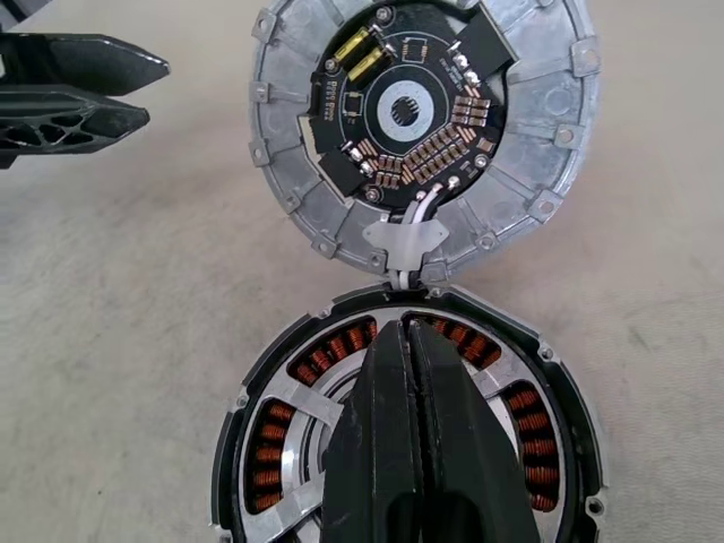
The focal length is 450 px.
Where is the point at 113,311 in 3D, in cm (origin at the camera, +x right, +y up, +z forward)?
(-11.3, -2.1, 20.4)

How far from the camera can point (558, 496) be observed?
0.311 ft

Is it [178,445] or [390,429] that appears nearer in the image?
[390,429]

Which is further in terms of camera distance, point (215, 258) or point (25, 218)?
point (25, 218)

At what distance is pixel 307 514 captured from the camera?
3.97 inches

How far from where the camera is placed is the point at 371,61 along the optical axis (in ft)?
0.351

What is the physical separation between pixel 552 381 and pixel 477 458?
5.1cm

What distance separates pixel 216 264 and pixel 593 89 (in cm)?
16.3

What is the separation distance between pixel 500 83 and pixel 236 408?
0.105 m

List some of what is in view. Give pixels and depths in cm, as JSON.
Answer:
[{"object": "lid", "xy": [289, 148], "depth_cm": 11.9}, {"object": "motor housing", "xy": [273, 436], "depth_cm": 11.4}]

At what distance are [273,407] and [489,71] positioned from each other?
9.8 centimetres

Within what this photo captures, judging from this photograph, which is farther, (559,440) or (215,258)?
(215,258)

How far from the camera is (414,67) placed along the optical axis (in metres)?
0.105

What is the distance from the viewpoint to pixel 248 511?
0.105m

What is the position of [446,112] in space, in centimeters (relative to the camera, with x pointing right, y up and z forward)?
(2.1, 3.7, 10.5)

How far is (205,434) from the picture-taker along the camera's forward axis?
0.153 meters

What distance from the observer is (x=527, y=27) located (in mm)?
95

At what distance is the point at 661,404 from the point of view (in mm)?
118
